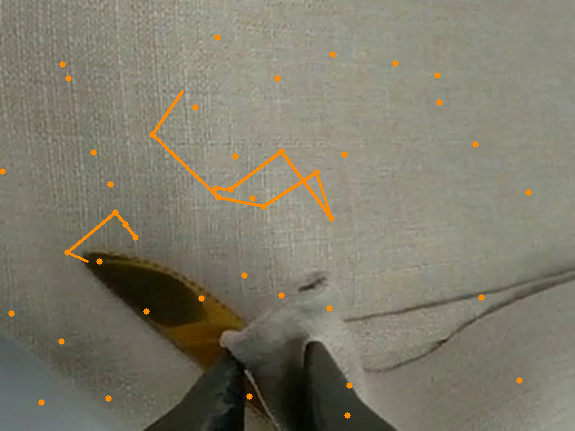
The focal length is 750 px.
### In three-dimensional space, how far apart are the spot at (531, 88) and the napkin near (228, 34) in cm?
Close to 11.3 centimeters.

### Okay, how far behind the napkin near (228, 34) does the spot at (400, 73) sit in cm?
3.2 centimeters behind.

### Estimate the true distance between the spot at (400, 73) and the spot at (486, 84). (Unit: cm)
About 3.6 centimeters.

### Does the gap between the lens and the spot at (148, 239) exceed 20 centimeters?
no

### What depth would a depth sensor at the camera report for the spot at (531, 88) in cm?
Somewhere near 24.4 centimeters.

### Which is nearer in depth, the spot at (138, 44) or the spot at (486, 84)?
It looks like the spot at (138, 44) is nearer.

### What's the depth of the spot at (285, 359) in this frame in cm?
It's 14.5 centimeters away.

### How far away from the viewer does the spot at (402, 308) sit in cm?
That's 20.2 centimeters.

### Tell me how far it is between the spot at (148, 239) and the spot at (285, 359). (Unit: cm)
Close to 4.1 centimeters.

